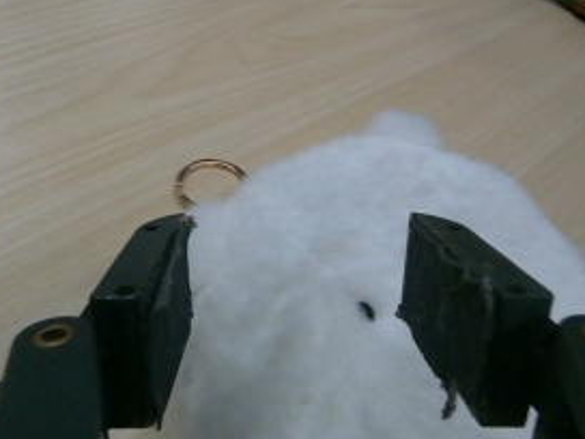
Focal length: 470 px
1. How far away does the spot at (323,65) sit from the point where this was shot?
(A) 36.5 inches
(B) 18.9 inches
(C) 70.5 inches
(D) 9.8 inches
D
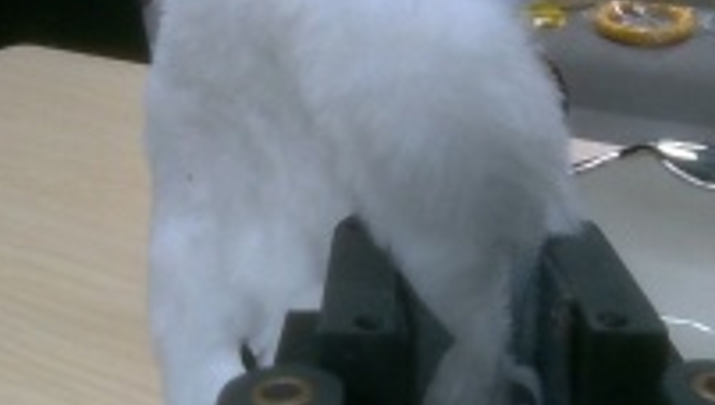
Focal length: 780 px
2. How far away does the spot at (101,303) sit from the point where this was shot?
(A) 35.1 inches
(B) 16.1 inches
B
